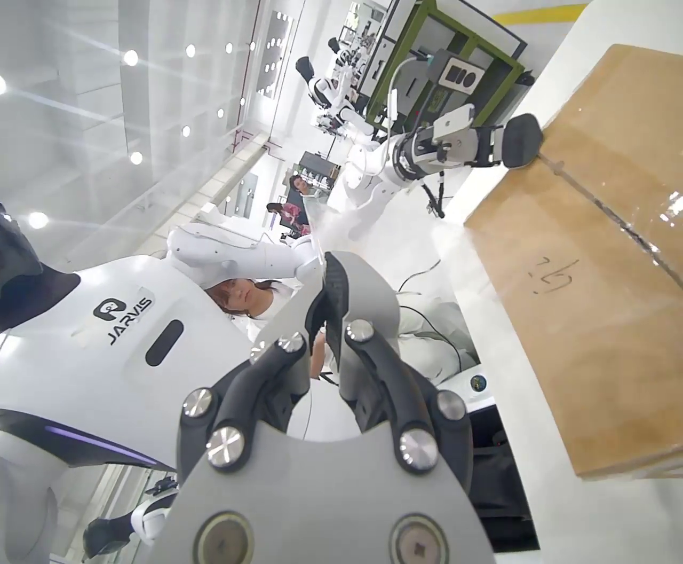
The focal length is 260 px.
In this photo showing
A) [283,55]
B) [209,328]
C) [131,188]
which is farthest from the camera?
[283,55]

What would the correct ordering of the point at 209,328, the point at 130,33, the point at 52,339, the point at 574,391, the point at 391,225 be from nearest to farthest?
the point at 574,391, the point at 52,339, the point at 209,328, the point at 391,225, the point at 130,33

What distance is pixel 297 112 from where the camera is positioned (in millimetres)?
5930

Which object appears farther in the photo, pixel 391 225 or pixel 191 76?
pixel 191 76

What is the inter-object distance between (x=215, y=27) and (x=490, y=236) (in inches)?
256.89

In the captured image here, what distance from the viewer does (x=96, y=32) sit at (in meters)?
2.928

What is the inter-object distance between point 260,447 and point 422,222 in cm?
221.3

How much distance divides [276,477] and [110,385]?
0.340m

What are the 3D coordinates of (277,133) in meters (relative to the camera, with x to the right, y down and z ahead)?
(-1.327, -3.454, 6.374)

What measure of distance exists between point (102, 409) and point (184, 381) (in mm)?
91

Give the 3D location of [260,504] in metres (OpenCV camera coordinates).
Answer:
(-0.014, 0.046, 0.048)

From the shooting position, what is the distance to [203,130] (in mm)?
5334

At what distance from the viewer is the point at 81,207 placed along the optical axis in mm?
3774

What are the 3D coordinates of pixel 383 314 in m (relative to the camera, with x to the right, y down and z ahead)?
(0.020, 0.016, 0.094)

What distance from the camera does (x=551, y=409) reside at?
18.4 centimetres

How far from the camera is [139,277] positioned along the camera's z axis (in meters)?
0.360

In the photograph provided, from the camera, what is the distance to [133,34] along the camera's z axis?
10.822 feet

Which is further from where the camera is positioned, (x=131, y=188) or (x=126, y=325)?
(x=131, y=188)

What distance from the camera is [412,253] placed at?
2.048 meters

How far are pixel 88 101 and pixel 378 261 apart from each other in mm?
4509

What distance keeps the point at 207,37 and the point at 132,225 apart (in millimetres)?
3727

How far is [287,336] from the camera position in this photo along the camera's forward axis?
84 millimetres

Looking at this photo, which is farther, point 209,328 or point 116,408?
point 209,328
